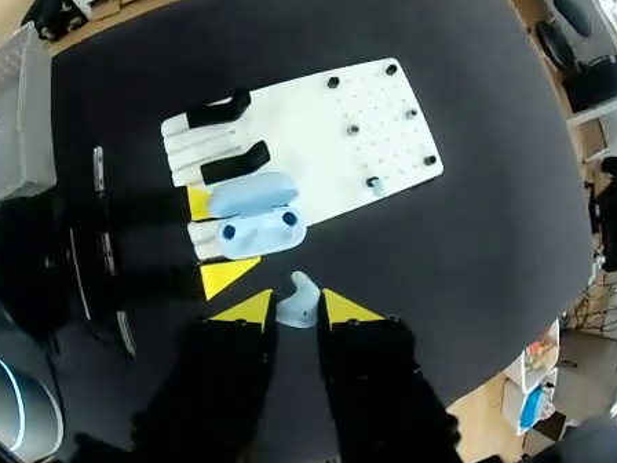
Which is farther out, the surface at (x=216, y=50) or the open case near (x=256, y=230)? the surface at (x=216, y=50)
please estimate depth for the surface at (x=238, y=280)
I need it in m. 0.296 meters
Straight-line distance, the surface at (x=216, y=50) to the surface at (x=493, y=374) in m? 0.605 meters
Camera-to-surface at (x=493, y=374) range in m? 0.354 meters
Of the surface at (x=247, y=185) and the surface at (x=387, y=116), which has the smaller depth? the surface at (x=247, y=185)
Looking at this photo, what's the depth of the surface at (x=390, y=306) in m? 0.321 meters
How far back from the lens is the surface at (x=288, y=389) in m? 0.307 meters
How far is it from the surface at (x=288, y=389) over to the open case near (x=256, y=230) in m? 0.241 meters
